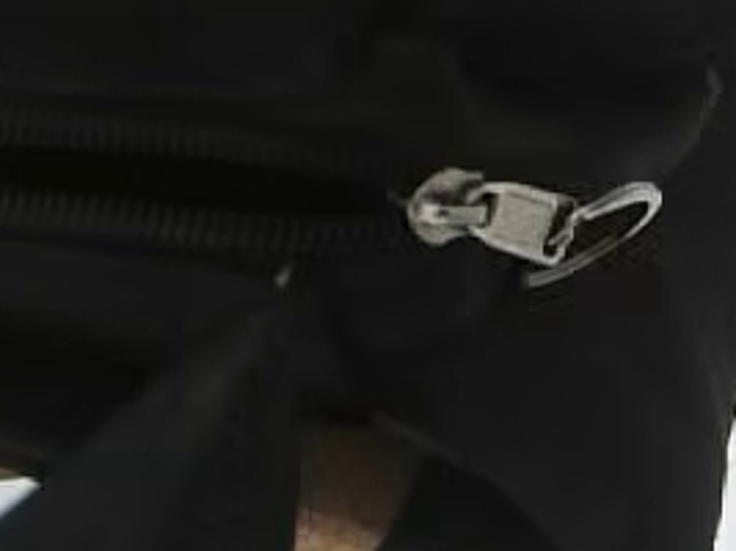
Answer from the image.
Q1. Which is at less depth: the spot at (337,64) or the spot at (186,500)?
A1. spot at (186,500)

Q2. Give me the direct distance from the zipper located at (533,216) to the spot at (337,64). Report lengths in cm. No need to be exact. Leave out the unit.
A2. 3

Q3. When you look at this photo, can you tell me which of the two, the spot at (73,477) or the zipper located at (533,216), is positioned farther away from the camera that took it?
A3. zipper located at (533,216)

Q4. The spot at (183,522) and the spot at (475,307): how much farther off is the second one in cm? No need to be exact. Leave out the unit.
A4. 7

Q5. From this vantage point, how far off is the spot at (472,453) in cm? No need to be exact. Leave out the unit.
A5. 16

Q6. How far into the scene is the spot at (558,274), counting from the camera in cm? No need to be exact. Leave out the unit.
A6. 17

